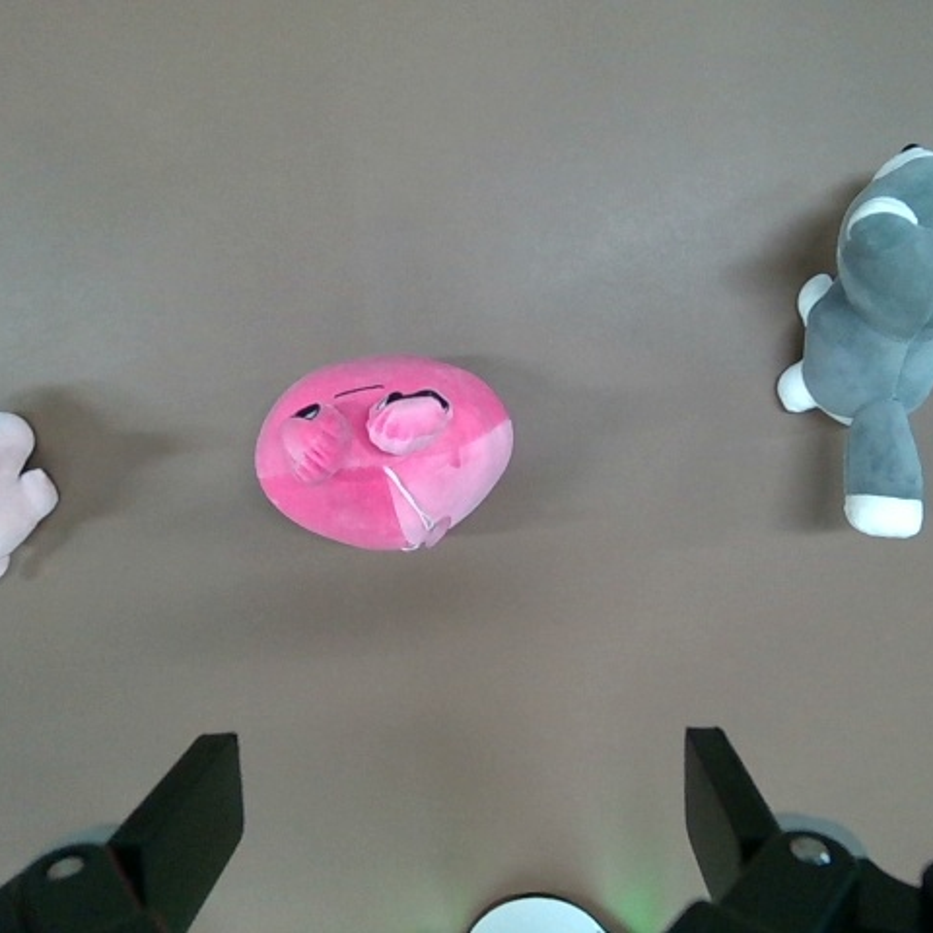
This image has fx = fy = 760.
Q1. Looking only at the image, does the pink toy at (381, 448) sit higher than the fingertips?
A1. yes

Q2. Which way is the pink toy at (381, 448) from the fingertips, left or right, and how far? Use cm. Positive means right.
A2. -6.7

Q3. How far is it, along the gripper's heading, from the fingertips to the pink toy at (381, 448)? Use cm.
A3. 30.4

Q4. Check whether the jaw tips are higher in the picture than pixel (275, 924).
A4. yes

